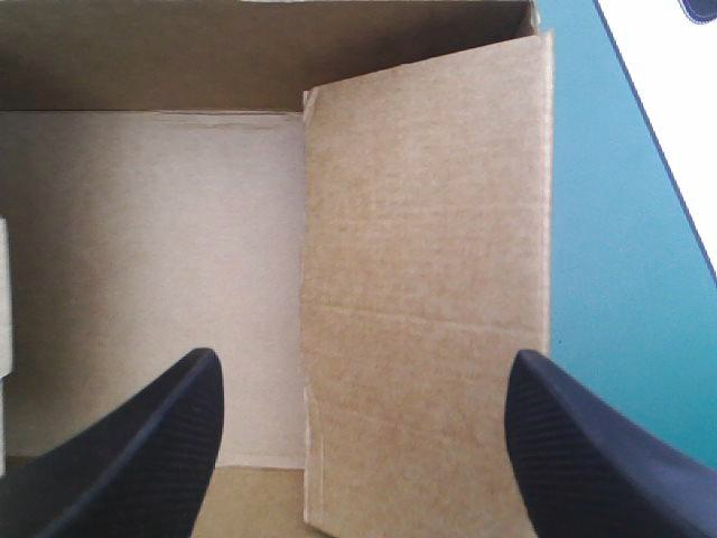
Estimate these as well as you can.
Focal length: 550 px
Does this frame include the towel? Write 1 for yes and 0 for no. 0
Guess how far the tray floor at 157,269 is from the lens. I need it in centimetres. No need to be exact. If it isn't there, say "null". 28
